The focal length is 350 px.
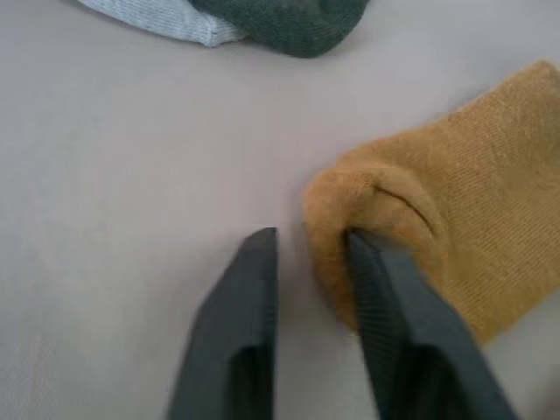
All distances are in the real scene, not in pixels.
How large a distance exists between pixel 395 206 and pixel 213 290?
0.195 ft

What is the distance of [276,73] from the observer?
0.458 feet

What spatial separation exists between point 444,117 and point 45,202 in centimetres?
13.9

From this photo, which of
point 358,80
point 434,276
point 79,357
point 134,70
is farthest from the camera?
point 358,80

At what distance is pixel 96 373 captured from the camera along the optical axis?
0.253ft

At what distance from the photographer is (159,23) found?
131 millimetres

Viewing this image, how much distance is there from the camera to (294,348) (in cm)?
8.4

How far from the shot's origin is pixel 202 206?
103mm

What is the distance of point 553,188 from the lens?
0.129 metres

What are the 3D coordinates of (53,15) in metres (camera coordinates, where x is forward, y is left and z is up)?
(0.127, 0.085, 0.074)

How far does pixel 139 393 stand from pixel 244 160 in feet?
0.236

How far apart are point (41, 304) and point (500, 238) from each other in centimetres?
13.7

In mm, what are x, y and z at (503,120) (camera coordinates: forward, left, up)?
(131, -86, 36)

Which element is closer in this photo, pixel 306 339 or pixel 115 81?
pixel 306 339

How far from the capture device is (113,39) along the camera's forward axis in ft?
0.421

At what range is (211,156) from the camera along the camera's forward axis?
11.3 cm

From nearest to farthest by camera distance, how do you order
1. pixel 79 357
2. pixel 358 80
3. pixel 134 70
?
pixel 79 357
pixel 134 70
pixel 358 80

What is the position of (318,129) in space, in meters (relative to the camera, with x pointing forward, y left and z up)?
(0.128, -0.015, 0.031)

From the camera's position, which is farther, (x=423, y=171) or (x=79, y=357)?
(x=423, y=171)

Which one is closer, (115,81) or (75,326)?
(75,326)

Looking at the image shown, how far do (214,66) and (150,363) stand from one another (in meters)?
0.107

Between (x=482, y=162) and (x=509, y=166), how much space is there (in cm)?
1.2

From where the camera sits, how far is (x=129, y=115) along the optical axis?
0.371 ft
